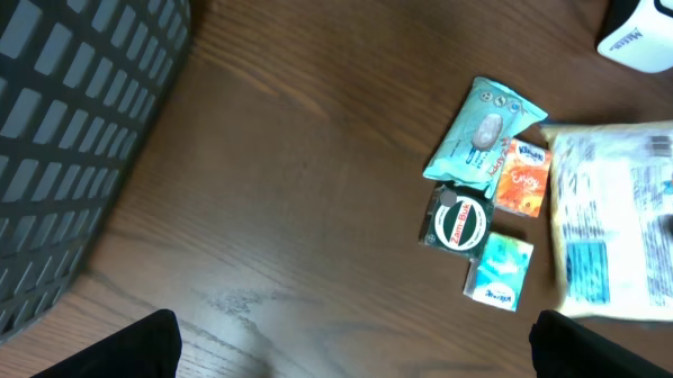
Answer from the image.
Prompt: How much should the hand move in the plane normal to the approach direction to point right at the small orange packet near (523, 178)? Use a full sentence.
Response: To center the small orange packet near (523, 178) on the tool axis, the gripper moves 178 millimetres to the right and 72 millimetres down.

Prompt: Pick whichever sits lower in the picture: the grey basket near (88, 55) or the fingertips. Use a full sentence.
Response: In the picture, the fingertips appear lower than the grey basket near (88, 55).

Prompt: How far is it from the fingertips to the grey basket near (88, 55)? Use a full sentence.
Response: The grey basket near (88, 55) sits 223 millimetres from the gripper's fingertips.

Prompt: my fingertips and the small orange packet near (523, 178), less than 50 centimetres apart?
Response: Yep.

